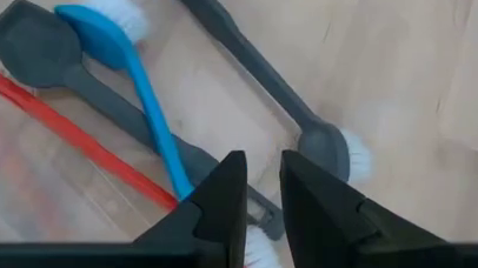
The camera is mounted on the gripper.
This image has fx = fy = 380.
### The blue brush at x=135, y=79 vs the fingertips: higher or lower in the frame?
Higher

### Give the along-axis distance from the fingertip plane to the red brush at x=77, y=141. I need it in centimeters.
9.1 centimeters

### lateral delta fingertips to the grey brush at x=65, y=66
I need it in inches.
4.0 inches to the left

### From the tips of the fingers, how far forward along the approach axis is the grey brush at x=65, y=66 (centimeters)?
10.7 centimeters

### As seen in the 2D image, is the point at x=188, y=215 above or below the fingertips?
Below

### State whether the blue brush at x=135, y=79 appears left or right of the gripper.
Left

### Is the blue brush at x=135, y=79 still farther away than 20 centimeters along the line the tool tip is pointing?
No

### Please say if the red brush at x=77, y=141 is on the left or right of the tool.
Left

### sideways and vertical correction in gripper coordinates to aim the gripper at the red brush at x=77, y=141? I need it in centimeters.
9.5 centimeters to the left and 3.4 centimeters down

